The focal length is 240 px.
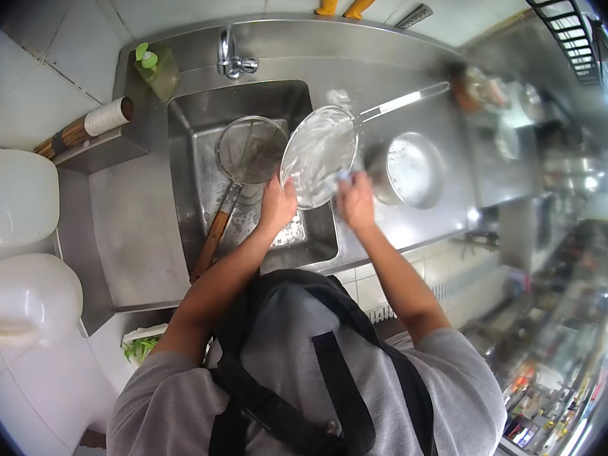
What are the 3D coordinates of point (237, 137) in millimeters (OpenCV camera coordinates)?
(-218, -295, 702)

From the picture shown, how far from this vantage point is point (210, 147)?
28.17 inches

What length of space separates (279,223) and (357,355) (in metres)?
0.257

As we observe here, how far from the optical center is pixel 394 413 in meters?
0.138

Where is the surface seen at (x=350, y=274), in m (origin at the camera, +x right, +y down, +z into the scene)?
(0.306, 0.310, 1.512)

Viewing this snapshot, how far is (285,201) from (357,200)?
0.515 ft

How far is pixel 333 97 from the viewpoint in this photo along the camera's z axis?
537 mm

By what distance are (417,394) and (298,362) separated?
0.124 metres

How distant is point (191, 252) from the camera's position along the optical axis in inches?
21.29

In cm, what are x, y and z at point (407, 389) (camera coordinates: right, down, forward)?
(9.9, 15.6, 17.0)

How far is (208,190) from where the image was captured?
0.721 meters

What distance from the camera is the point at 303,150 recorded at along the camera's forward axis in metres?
0.451

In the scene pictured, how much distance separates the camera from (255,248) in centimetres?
39.2

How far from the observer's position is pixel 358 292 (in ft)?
4.997

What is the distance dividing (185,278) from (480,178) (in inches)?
37.78

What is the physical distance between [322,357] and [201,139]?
754 millimetres

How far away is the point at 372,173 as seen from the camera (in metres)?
0.542
